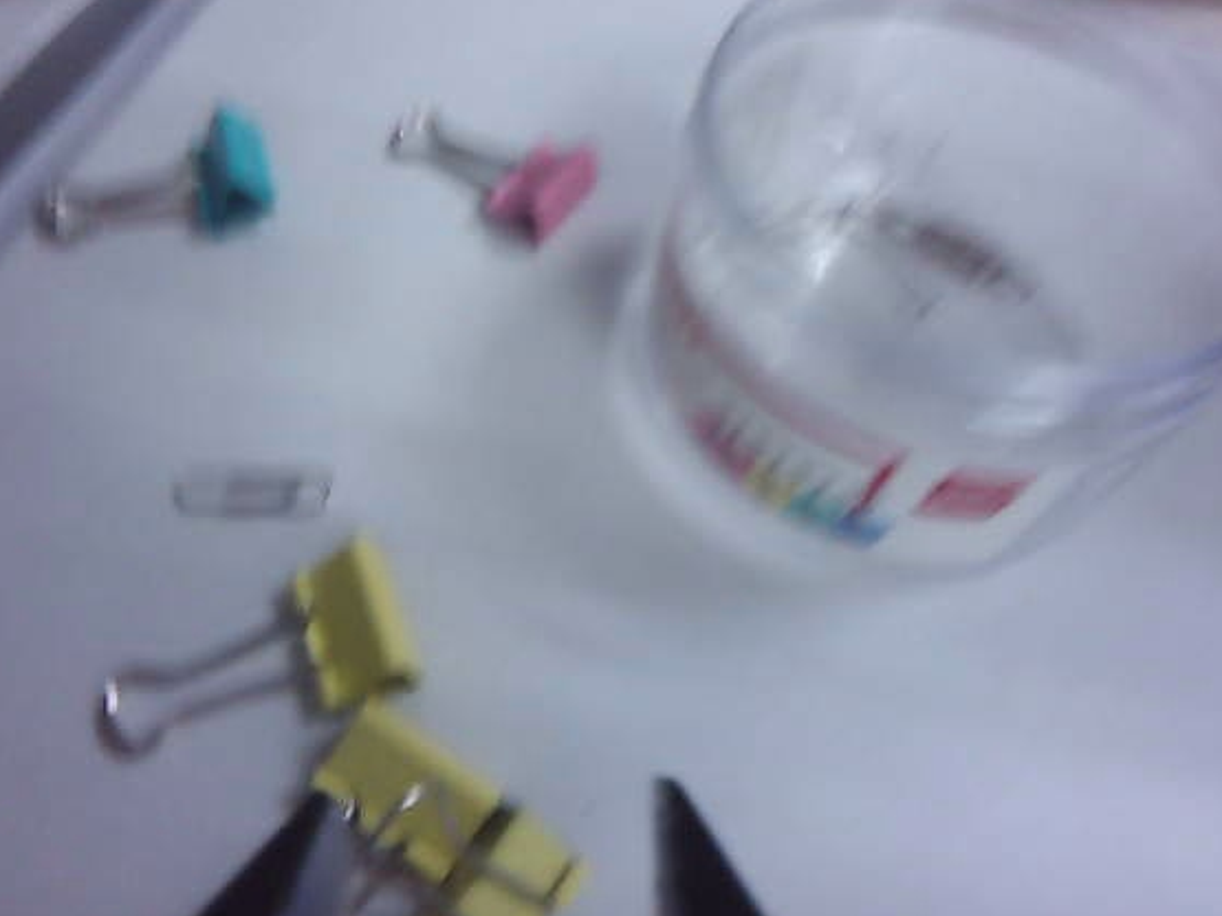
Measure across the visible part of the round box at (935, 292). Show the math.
Real size ≈ 8.6 cm
Opposite edges: (669, 205), (1212, 384)
Apparent size = √((1212 - 669)² + (384 - 205)²) = 572 px
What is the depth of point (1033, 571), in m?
0.194
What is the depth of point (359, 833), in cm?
15.6
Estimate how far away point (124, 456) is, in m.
0.190
